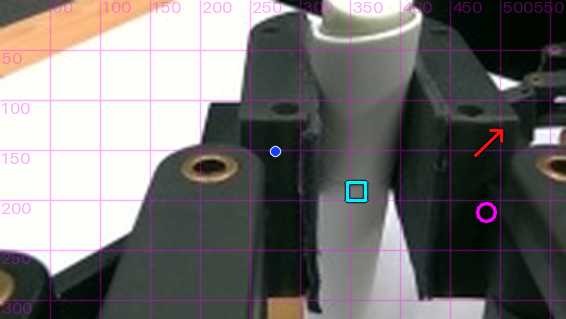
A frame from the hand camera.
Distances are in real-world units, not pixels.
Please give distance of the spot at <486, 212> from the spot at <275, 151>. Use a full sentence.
The spot at <486, 212> and the spot at <275, 151> sit about 2.9 centimeters from each other.

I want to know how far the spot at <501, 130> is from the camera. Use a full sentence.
From the viewpoint of this photo, the spot at <501, 130> is 8.3 centimeters away.

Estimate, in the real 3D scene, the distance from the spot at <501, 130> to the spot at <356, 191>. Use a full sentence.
The 3D distance between the spot at <501, 130> and the spot at <356, 191> comes to 3.1 centimeters.

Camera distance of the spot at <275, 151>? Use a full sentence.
The camera's distance to the spot at <275, 151> comes out to 8.4 centimeters.

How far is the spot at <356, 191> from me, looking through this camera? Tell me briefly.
The depth of the spot at <356, 191> is 10.7 centimeters.

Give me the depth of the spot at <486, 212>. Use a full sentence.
The camera sees the spot at <486, 212> at a depth of 8.7 centimeters.

